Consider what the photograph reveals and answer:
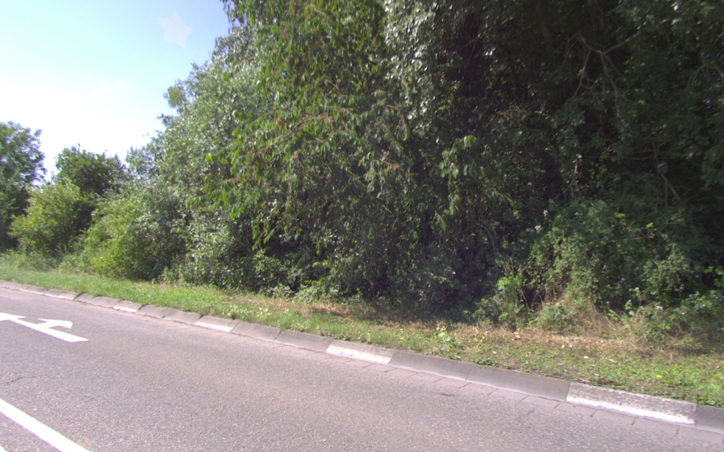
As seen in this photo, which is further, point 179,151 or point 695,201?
point 179,151

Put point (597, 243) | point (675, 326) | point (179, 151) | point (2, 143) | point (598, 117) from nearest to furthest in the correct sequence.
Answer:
point (675, 326) < point (597, 243) < point (598, 117) < point (179, 151) < point (2, 143)

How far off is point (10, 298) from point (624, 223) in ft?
44.6

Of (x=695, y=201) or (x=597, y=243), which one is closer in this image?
(x=597, y=243)

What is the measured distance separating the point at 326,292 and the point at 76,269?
13.7 m

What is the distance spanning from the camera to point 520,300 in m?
8.30

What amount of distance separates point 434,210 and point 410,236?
68cm

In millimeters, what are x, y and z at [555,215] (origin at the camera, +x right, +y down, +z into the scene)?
(3660, -198, 9386)

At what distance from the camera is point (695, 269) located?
7922 millimetres

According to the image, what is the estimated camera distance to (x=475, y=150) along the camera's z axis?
992 cm

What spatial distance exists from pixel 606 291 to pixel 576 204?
2.07 metres

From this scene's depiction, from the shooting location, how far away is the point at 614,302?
319 inches

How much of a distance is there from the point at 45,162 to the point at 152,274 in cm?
2591

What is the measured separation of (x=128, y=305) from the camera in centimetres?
979

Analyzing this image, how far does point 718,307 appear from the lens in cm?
735

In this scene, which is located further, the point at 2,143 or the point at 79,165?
the point at 79,165

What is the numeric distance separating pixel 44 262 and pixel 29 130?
19.2m

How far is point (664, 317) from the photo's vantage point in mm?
7615

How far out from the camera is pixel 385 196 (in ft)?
29.2

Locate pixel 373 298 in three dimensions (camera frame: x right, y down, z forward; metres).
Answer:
(0.31, 1.87, 12.84)

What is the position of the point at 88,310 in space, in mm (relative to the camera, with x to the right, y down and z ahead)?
(-5647, 1689, 9754)

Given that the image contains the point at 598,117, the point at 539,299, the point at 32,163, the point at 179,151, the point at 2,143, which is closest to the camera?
the point at 539,299

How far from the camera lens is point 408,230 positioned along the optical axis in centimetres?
974
